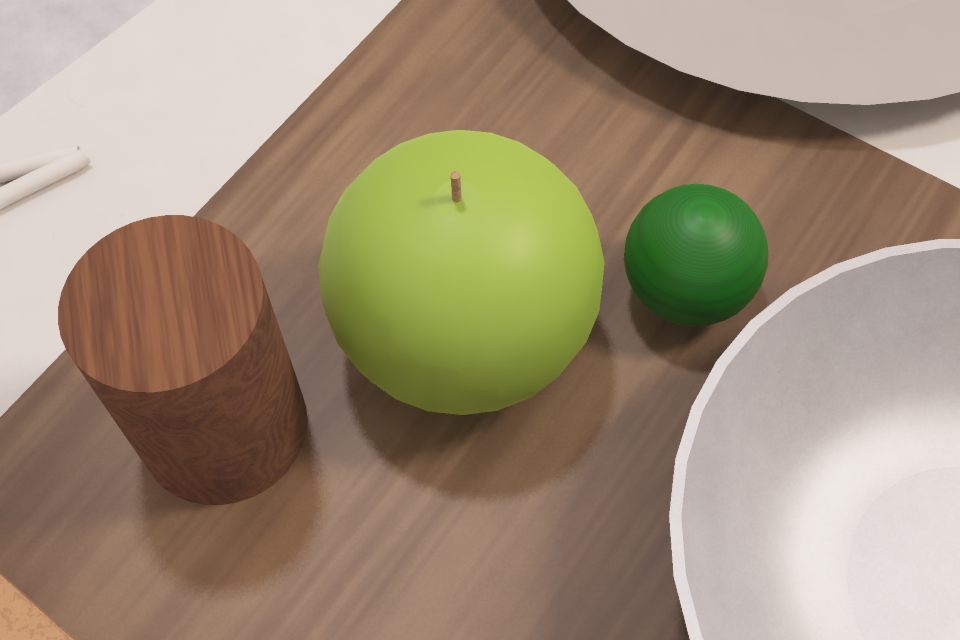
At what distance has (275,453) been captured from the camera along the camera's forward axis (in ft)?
1.132

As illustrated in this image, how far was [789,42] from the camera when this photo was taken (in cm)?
42.2

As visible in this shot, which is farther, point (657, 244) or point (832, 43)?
point (832, 43)

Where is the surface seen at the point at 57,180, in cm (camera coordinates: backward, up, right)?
(-41.1, 4.7, -14.2)

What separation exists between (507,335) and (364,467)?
0.239 ft

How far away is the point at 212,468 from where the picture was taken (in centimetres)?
33.1

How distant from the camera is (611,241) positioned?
396mm

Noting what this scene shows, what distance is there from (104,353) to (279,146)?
14.2 cm

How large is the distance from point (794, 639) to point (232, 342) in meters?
0.167

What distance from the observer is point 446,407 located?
1.095 feet

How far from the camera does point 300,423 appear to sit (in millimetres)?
356

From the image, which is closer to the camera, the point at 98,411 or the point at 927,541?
the point at 927,541

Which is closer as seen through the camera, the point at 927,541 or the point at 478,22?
the point at 927,541

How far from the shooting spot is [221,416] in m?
0.309

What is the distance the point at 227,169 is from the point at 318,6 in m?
0.078

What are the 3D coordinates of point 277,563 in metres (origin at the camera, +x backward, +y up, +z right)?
(-0.346, -0.069, -0.057)

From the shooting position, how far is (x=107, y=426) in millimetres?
368
